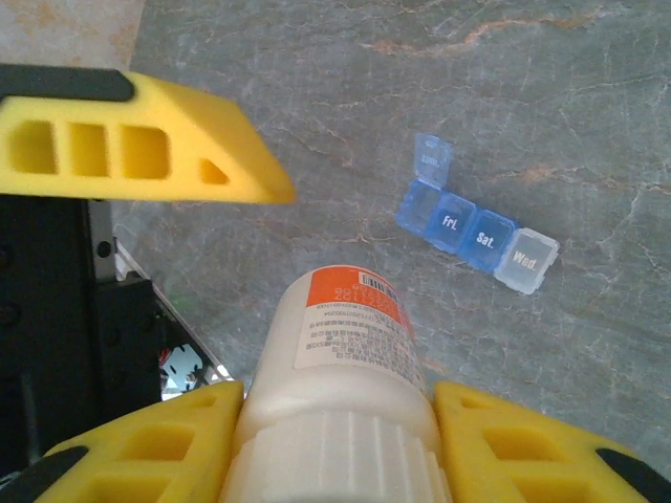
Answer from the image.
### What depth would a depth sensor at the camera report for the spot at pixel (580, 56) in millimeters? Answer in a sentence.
The distance between the lens and the spot at pixel (580, 56) is 264 millimeters.

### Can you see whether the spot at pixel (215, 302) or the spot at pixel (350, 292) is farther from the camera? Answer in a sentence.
Seen from the camera, of the spot at pixel (215, 302) and the spot at pixel (350, 292) the further one is the spot at pixel (215, 302).

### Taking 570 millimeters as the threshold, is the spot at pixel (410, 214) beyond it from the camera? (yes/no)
No.

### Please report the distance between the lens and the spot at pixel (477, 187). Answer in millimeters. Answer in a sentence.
The camera sees the spot at pixel (477, 187) at a depth of 308 millimeters.

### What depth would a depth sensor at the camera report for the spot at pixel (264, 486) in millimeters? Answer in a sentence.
The depth at the spot at pixel (264, 486) is 61 millimeters.

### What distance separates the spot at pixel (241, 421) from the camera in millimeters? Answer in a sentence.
The depth of the spot at pixel (241, 421) is 76 millimeters.

